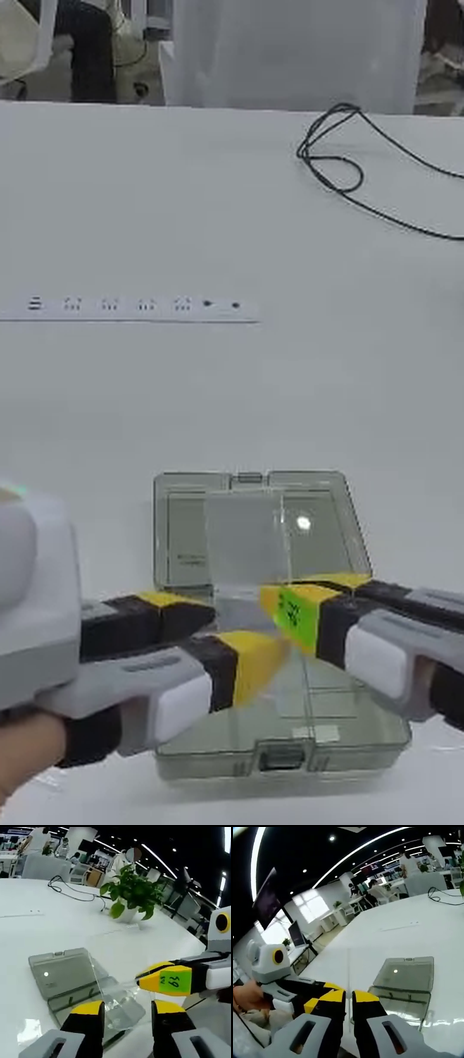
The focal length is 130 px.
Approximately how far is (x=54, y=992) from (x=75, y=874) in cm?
301.8

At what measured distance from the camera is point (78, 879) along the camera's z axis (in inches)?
106.81

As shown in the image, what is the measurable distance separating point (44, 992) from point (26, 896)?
1.860ft

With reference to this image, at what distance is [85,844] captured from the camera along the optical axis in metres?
2.92

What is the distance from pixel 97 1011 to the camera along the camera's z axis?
0.09 meters

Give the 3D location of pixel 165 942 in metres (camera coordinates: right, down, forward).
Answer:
(0.307, 0.001, 0.755)

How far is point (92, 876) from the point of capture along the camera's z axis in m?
4.22

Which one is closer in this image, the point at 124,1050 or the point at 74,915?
the point at 124,1050

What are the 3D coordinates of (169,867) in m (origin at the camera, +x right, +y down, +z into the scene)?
(2.222, -3.216, 4.461)

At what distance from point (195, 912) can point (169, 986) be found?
19.012 ft

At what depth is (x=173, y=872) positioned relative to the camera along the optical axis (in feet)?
14.77

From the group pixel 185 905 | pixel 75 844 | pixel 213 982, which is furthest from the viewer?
pixel 185 905

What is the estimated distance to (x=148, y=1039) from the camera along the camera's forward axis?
219 mm

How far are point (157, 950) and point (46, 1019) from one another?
0.56 metres

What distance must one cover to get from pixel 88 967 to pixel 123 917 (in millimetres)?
445

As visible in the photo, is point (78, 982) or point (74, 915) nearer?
point (78, 982)

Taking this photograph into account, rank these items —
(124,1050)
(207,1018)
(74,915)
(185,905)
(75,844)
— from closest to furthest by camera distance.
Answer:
(124,1050) → (207,1018) → (74,915) → (75,844) → (185,905)

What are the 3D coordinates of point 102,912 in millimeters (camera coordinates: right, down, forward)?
(-74, -176, 736)

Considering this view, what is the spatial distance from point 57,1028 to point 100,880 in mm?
4694

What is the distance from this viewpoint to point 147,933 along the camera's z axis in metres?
0.75

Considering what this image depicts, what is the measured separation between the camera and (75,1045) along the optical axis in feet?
0.16

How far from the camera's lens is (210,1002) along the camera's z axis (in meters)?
0.25

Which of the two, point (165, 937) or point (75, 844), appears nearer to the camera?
point (165, 937)
